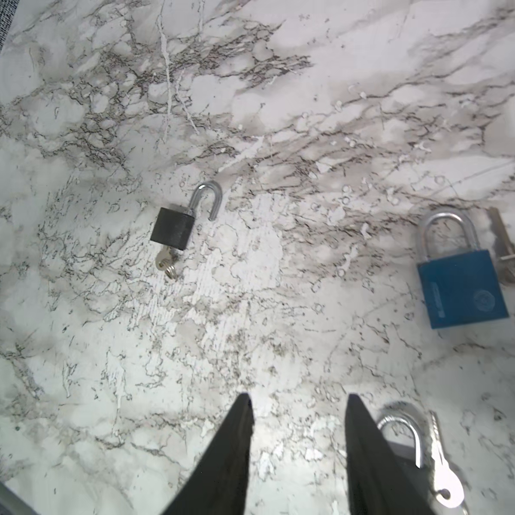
If they were matching objects, which would take up fewer pixels in this wrist-camera shot, the dark padlock located at <173, 224> or the key located at <448, 489>?
Answer:
The dark padlock
Cropping in from just one edge, from which edge, bottom or top, would the key located at <448, 489> survive longer than the dark padlock located at <173, 224>?
Answer:
Top
To crop the dark padlock located at <173, 224> out of the photo while keeping the key located at <448, 489>, which edge should you trim from: top or bottom?
Answer:
Top
A list sorted from nearest to farthest from the camera puts the key located at <448, 489> before the dark padlock located at <173, 224>. Is that order wrong or correct?
Answer:
Correct
Suppose the key located at <448, 489> is rotated so it points at the dark padlock located at <173, 224>. Does it then point right or left in the camera's view?
Answer:
Left
When listing objects in order starting from the image's right edge, does the key located at <448, 489> come before or after the gripper?
Answer:
Before
